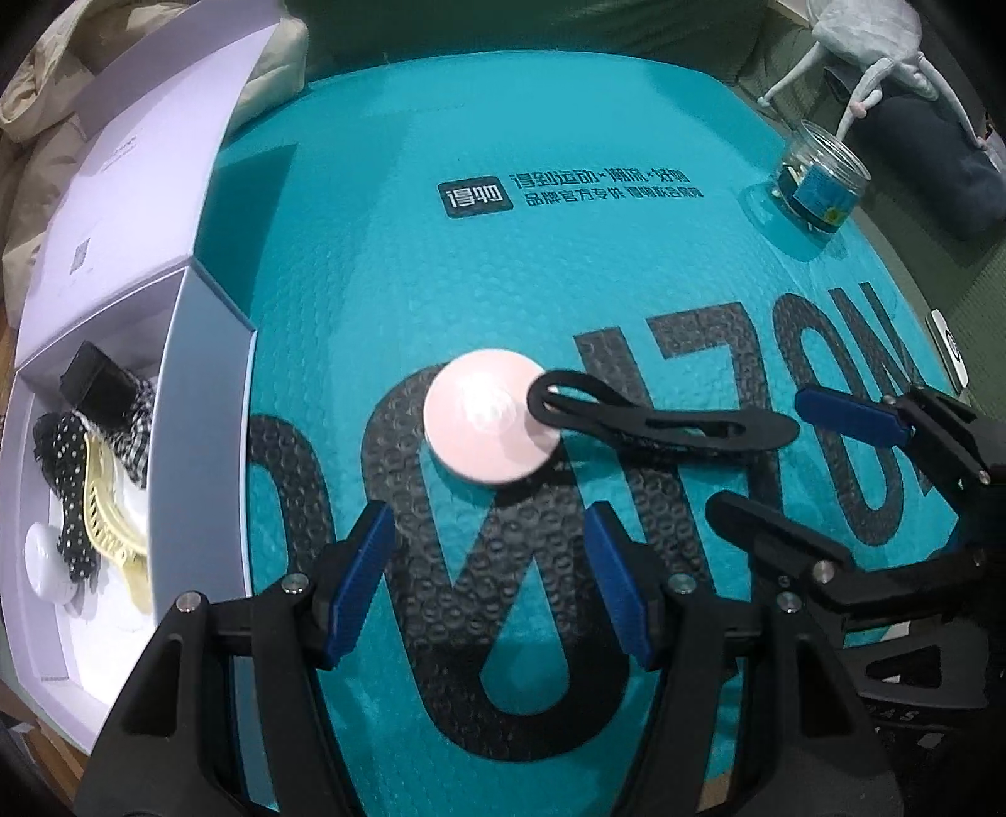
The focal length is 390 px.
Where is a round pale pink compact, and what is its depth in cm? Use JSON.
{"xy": [491, 424], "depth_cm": 13.4}
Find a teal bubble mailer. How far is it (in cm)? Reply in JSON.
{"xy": [566, 264], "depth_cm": 18.1}
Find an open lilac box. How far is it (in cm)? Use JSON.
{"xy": [208, 402], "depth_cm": 12.7}
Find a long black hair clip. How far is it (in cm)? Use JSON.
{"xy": [661, 421], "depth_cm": 12.8}
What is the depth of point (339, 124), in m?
0.225
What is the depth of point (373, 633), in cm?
12.3
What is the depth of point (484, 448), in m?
0.132
